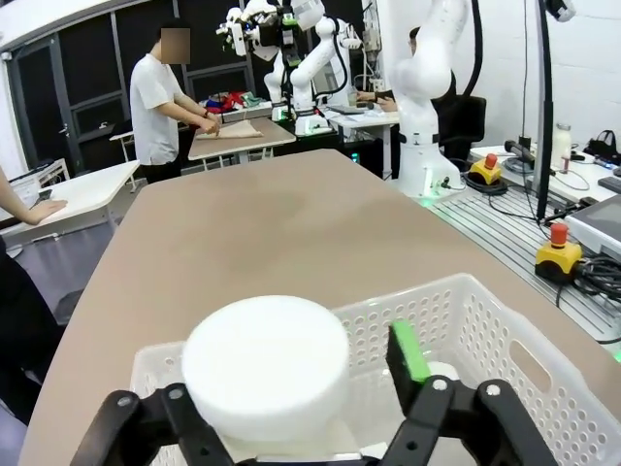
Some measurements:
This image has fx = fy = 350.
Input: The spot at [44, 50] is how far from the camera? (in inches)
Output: 143.0 inches.
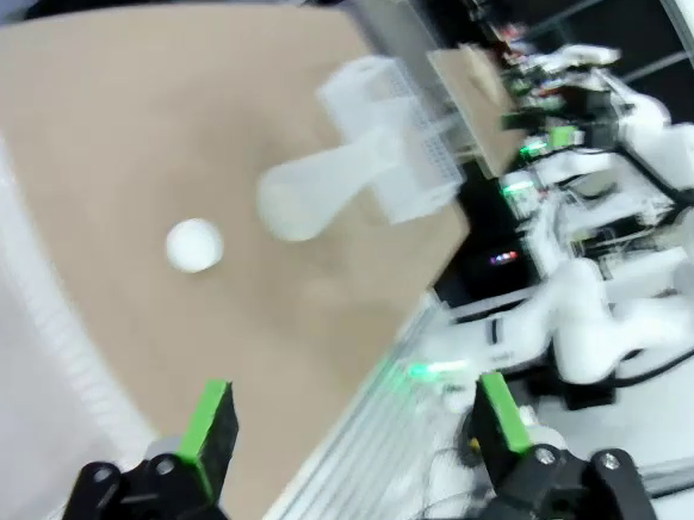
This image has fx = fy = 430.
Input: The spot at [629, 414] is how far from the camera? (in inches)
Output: 100.1 inches.
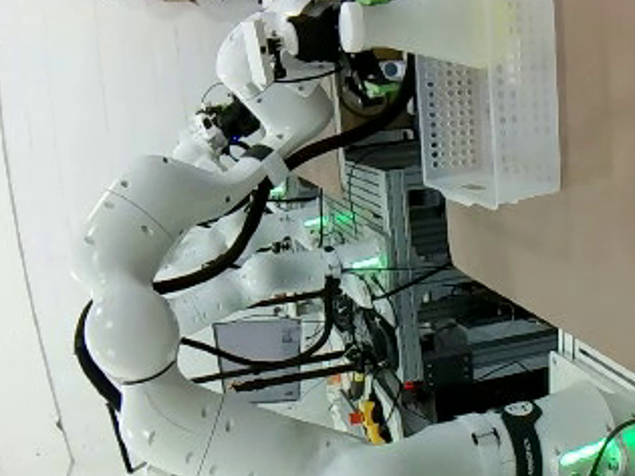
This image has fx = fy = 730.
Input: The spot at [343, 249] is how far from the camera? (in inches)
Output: 86.2 inches.
